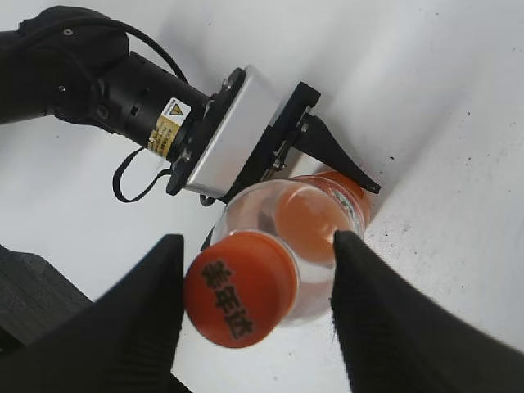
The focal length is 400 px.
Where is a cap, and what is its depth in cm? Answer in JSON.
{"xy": [239, 288], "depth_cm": 10.5}
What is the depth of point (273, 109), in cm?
21.3
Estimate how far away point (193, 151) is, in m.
0.216
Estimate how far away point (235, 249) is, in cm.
10.9
